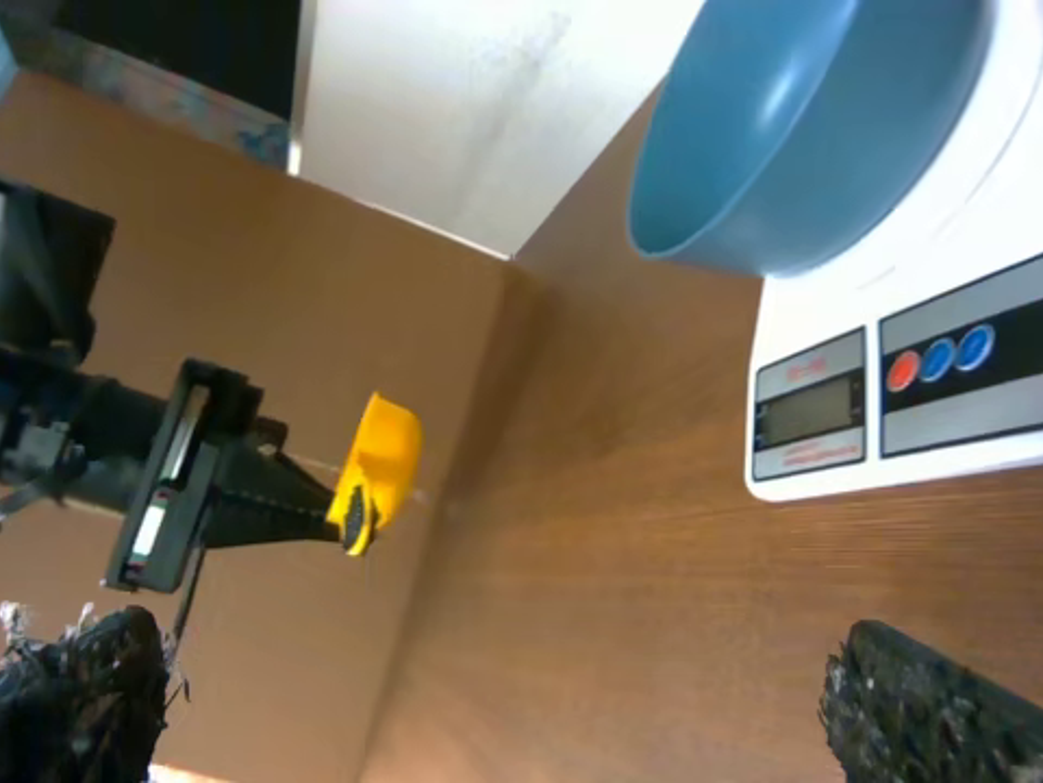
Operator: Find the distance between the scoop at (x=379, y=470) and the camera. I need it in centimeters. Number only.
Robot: 31.1
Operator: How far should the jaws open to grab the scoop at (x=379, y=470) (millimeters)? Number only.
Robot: 32
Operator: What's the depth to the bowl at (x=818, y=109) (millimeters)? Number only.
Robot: 218
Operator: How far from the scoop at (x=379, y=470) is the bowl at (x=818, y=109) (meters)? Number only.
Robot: 0.217
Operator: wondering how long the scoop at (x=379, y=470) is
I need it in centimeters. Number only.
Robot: 6.9
